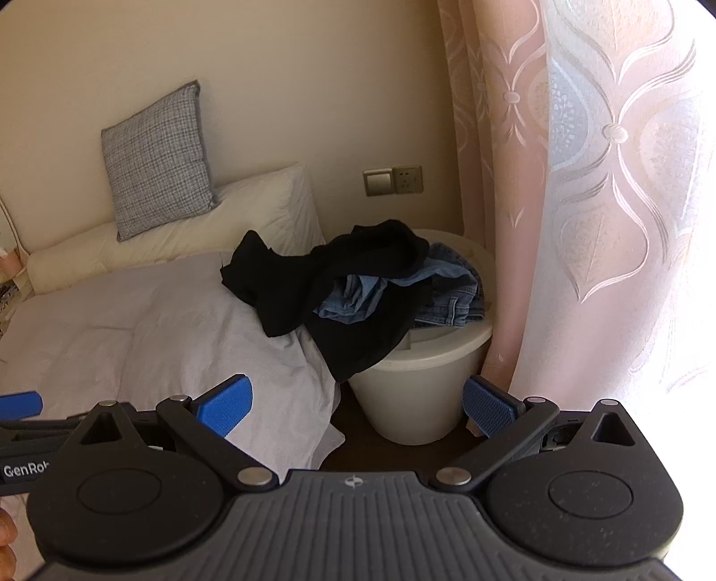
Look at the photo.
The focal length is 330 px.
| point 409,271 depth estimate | 56.6 centimetres. |
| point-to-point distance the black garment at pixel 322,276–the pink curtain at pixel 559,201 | 42.3 centimetres. |
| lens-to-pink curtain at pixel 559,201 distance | 30.9 centimetres. |
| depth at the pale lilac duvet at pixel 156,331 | 65.5 centimetres. |
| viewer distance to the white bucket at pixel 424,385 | 70.8 centimetres. |
